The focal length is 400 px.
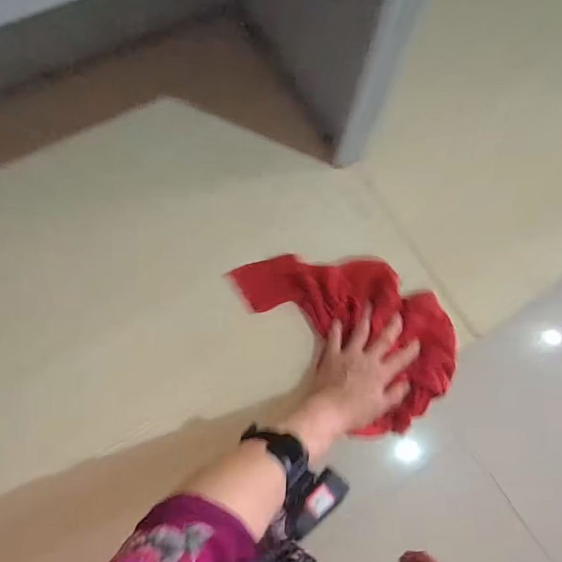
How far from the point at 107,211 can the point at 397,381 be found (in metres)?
0.405

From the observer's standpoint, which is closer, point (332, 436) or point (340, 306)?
point (332, 436)

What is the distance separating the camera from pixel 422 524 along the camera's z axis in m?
0.764

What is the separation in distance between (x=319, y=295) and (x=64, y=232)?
31.2 centimetres

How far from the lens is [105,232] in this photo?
517 mm

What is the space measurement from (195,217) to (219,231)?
0.033 metres

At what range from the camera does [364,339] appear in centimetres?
48.2

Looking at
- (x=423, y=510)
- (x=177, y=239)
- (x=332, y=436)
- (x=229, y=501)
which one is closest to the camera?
(x=229, y=501)

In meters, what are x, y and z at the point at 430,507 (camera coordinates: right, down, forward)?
(0.317, 0.478, 0.766)

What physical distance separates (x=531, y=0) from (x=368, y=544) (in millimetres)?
1090

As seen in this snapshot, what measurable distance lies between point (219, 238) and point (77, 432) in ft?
0.944

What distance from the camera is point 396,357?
0.483 m

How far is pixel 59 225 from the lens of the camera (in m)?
0.521

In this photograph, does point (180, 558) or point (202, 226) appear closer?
point (180, 558)

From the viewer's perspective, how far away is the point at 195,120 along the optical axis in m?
0.536

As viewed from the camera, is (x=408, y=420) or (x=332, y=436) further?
(x=408, y=420)

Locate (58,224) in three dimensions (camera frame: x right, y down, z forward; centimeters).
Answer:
(-26.1, -6.1, 52.2)

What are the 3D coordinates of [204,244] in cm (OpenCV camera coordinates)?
(-9.6, -4.2, 54.3)

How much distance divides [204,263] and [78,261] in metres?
0.144

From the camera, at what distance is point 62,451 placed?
0.456 m

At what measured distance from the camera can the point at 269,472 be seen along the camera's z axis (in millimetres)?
329

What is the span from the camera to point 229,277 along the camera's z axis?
20.86 inches

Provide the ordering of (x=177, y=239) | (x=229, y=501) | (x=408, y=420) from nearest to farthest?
(x=229, y=501) → (x=408, y=420) → (x=177, y=239)
